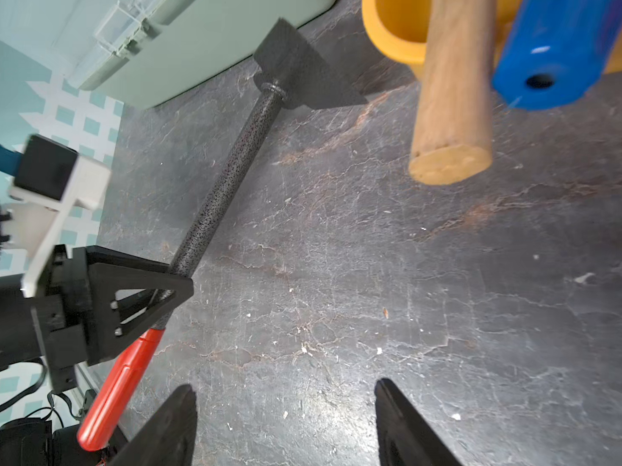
Which way, and how far, should the hand shift sideways to be centered on the red handle, in inches? Estimate: 5.3 inches left.
How far must you still advance to be level with the red handle, in inches? Around 4.1 inches to go.
